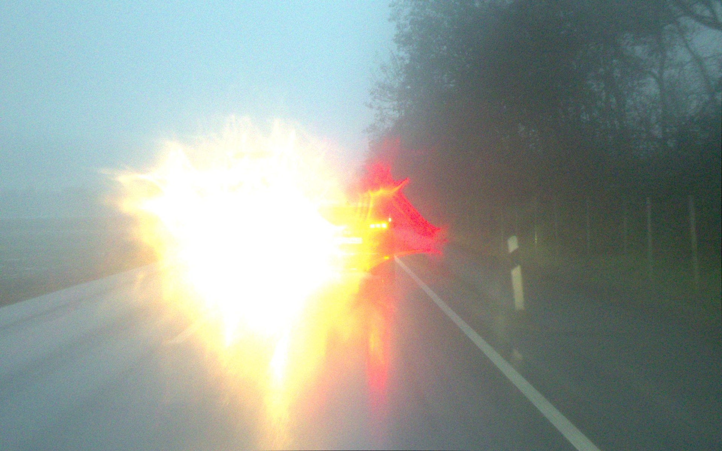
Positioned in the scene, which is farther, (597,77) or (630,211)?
(597,77)

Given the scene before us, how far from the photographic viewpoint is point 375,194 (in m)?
22.7

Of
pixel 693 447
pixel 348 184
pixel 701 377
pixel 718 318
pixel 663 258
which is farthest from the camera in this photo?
pixel 663 258

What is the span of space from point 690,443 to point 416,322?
46.2 ft

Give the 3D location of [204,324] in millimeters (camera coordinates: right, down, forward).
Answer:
(-1915, 1279, 16000)

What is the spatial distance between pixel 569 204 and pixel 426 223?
21074mm

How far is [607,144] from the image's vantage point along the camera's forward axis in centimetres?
3578

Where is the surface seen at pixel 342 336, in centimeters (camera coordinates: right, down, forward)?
(-29, 205, 2287)

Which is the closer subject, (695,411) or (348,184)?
(695,411)

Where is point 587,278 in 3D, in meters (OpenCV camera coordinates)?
(4.87, 1.22, 27.37)

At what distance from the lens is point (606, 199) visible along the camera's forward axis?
3551 cm

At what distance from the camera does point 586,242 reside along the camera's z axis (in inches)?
1620

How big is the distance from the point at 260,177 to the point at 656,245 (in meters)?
29.0

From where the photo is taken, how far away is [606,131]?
35.6 metres

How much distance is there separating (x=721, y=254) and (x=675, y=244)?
4.22ft

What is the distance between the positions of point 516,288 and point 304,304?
573 centimetres

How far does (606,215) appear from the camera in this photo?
35104 mm

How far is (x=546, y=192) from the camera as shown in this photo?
47.6 metres

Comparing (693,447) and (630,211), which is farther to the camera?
(630,211)

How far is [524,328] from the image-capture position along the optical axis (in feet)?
56.8

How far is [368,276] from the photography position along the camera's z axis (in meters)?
22.9

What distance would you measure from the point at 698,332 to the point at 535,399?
813 cm

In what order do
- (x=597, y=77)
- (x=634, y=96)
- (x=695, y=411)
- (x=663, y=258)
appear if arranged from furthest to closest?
1. (x=597, y=77)
2. (x=634, y=96)
3. (x=663, y=258)
4. (x=695, y=411)
